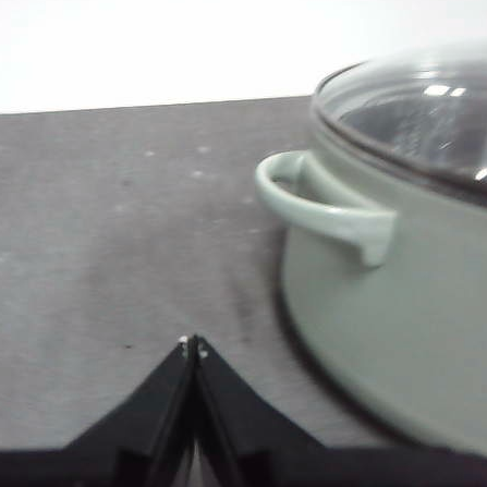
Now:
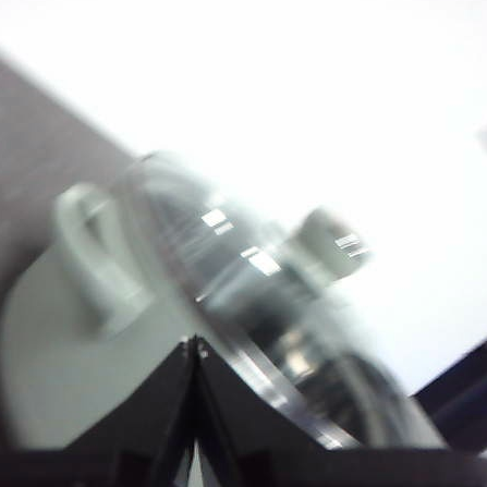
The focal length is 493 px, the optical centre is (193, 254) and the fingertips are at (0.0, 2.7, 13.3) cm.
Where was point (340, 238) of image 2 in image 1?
out of view
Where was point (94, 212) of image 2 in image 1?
[297, 171]
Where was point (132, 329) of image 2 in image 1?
[394, 251]
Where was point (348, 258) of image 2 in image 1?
out of view
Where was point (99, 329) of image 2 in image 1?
[363, 266]
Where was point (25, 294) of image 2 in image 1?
[293, 273]
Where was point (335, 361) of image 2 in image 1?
out of view
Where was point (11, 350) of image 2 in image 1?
[306, 322]
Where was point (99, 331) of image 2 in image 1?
[364, 268]
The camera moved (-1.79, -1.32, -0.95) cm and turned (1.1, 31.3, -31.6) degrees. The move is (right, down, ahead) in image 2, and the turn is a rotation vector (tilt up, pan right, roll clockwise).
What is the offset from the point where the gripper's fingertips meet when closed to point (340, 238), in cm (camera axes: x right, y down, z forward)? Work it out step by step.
In image 1: out of view, so can't triangulate
Depth by eye ≈ 27.8 cm
Right of the camera = (x - centre x) × depth / focal length = (340 - 193) × 27.8 / 493 = 8.3 cm
Down from the camera = (y - centre y) × depth / focal length = (238 - 254) × 27.8 / 493 = -0.9 cm
From the fingertips = (right, down, depth) - fingertips = (8.3, -0.9, 27.8) - (0.0, 2.7, 13.3) = (8.3, -3.6, 14.5) cm
If I closed now, would that point be between the fingertips? no
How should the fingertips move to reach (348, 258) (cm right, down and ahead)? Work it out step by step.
In image 1: out of view, so can't triangulate
Depth by eye ≈ 27.9 cm
Right of the camera = (x - centre x) × depth / focal length = (348 - 193) × 27.9 / 493 = 8.8 cm
Down from the camera = (y - centre y) × depth / focal length = (258 - 254) × 27.9 / 493 = 0.2 cm
From the fingertips = (right, down, depth) - fingertips = (8.8, 0.2, 27.9) - (0.0, 2.7, 13.3) = (8.8, -2.5, 14.6) cm
If I closed now, would that point be between the fingertips? no
